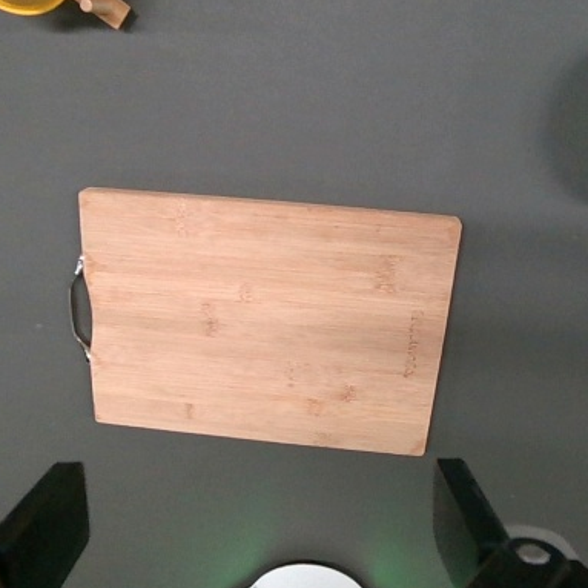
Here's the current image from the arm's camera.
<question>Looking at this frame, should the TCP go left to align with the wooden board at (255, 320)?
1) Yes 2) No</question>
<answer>1</answer>
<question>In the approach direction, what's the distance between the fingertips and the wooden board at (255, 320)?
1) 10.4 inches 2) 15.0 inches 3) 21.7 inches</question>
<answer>2</answer>
